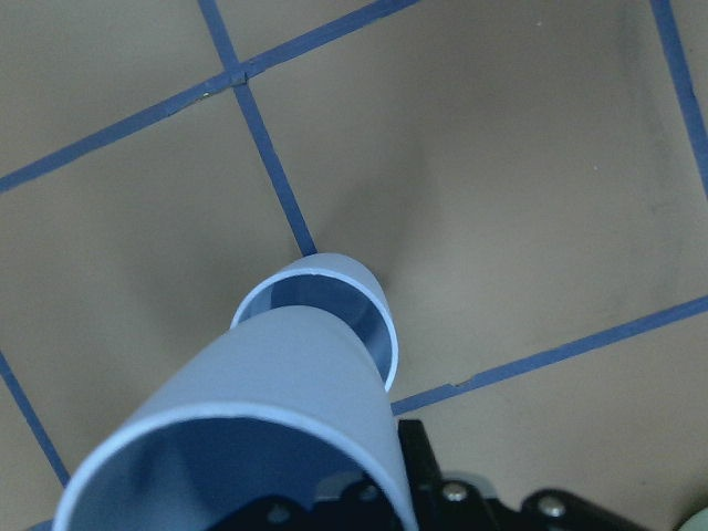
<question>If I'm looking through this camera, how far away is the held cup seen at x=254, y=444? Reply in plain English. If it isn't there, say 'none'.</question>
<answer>I'd say 182 millimetres.</answer>
